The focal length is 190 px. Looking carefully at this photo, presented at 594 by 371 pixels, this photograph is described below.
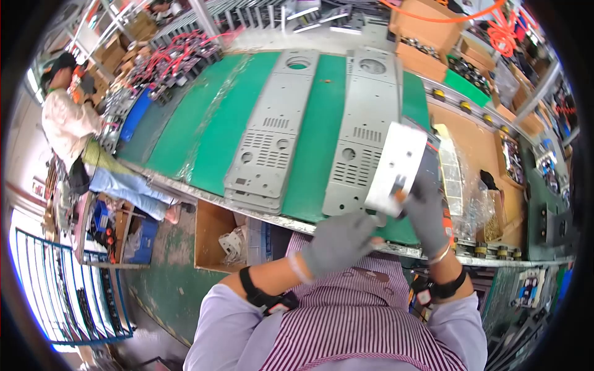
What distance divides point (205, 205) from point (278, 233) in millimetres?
470

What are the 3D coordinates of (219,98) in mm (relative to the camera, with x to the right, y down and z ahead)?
(-272, -301, 594)

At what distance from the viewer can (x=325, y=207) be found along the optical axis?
1.282 ft

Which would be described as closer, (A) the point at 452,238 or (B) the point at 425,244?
(B) the point at 425,244

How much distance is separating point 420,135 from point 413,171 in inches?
2.29

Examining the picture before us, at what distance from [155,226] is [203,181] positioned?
51.59 inches

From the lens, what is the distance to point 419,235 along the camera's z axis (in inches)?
9.37

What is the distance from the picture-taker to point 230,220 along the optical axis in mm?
1110

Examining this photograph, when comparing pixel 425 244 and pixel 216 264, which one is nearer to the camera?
pixel 425 244

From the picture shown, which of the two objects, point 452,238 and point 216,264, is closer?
point 452,238

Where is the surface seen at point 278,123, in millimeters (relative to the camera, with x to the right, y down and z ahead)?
(-45, -155, 484)

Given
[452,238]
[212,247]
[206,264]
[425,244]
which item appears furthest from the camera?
[212,247]

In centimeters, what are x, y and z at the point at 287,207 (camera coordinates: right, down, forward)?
(-1.8, 5.8, 43.9)

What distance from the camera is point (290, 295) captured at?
294mm

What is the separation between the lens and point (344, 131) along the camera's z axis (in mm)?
424

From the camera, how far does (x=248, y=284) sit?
0.275 metres

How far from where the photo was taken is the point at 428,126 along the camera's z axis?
1.516ft

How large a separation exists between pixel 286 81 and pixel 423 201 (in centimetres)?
50.8

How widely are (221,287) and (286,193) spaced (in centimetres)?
25.6

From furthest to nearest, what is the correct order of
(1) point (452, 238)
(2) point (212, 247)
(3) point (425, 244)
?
(2) point (212, 247), (1) point (452, 238), (3) point (425, 244)

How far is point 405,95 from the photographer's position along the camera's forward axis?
0.494 meters

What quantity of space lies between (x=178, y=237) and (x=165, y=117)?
3.366 feet

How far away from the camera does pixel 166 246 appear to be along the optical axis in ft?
4.059
